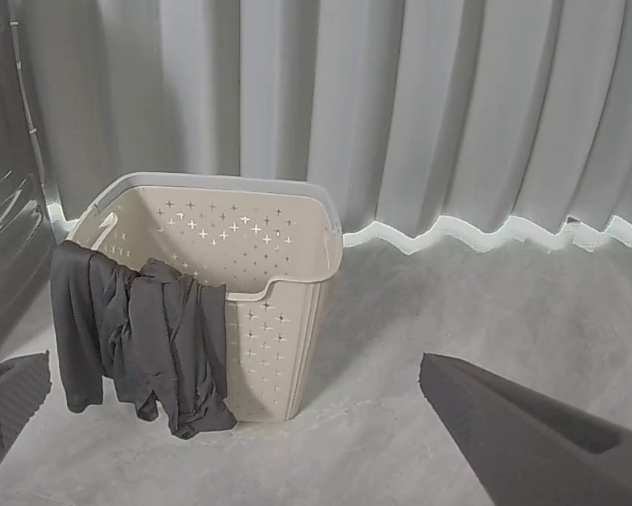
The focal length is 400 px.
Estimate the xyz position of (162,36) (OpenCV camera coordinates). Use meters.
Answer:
(-0.369, -0.531, 0.838)

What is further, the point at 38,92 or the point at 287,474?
the point at 38,92

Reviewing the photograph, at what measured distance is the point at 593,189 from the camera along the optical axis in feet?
3.787

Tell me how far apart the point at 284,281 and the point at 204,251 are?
1.053 ft

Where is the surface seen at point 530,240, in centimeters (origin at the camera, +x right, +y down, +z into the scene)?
(67.9, -1.6, 124.0)

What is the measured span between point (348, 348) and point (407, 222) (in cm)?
45.4

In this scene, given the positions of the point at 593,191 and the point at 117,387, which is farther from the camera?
the point at 593,191

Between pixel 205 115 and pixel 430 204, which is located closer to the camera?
pixel 205 115

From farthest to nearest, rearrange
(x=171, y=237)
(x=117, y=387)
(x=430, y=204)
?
(x=430, y=204) → (x=171, y=237) → (x=117, y=387)

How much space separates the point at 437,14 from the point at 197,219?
2.350ft

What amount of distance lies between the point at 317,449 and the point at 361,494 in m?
0.105

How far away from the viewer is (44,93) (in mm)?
806

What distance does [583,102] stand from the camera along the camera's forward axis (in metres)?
0.980

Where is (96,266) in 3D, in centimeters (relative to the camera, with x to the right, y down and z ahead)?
(-27.2, 2.7, 45.8)

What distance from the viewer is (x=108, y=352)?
514 mm

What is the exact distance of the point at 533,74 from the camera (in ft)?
2.993

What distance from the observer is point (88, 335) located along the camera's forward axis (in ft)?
1.637

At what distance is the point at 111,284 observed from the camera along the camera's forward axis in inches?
18.20

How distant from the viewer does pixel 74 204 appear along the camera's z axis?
3.380 ft

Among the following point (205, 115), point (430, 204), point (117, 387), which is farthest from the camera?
point (430, 204)

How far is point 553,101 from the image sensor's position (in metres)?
1.014

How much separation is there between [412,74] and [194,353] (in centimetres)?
81.5

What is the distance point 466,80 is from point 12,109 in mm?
1080
